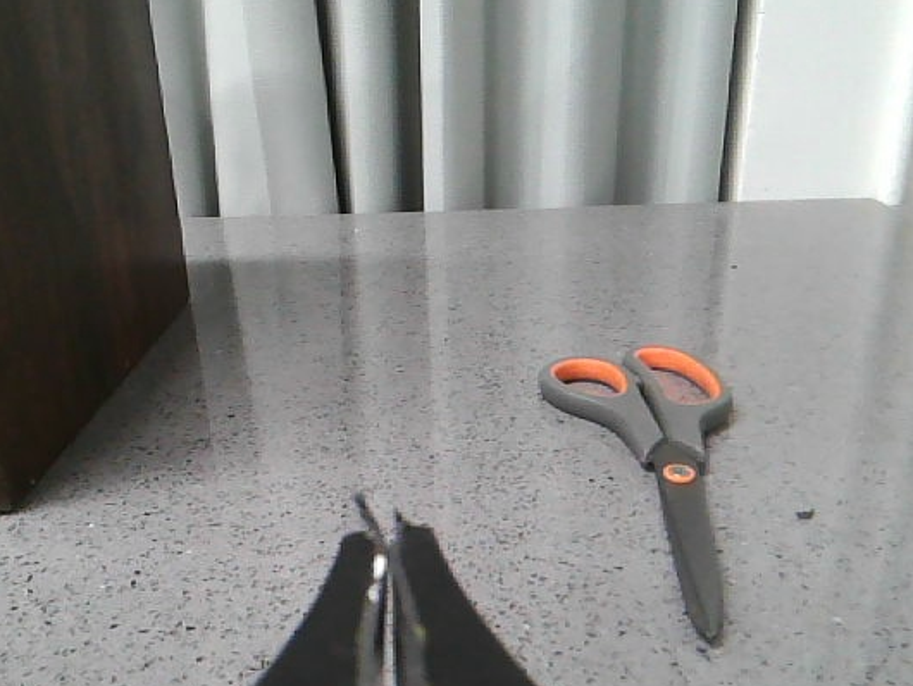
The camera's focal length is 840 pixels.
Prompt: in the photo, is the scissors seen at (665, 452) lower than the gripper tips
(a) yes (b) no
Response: (b) no

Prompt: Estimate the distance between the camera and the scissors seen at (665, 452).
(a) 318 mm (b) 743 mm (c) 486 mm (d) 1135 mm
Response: (a) 318 mm

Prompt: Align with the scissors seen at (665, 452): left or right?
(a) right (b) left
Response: (a) right

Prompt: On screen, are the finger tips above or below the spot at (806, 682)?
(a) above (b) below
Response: (a) above

